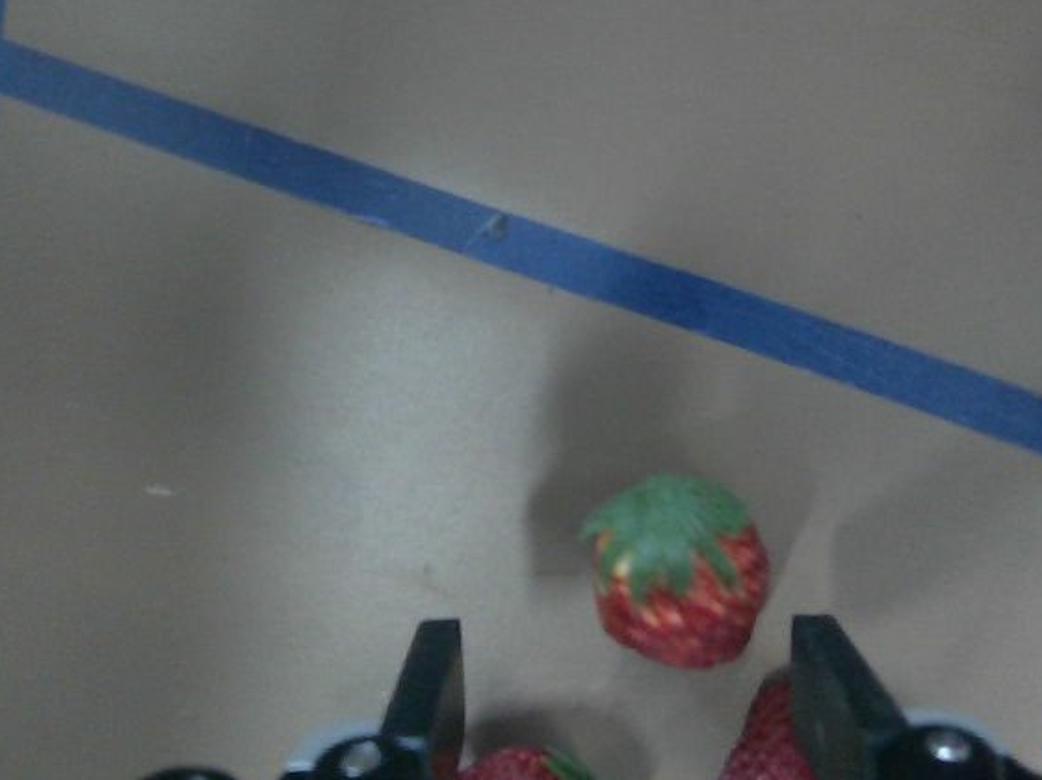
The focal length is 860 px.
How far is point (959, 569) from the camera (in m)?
0.157
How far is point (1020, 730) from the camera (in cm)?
16.5
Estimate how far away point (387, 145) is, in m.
0.149
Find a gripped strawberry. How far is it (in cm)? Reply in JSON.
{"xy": [678, 552], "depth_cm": 13.9}
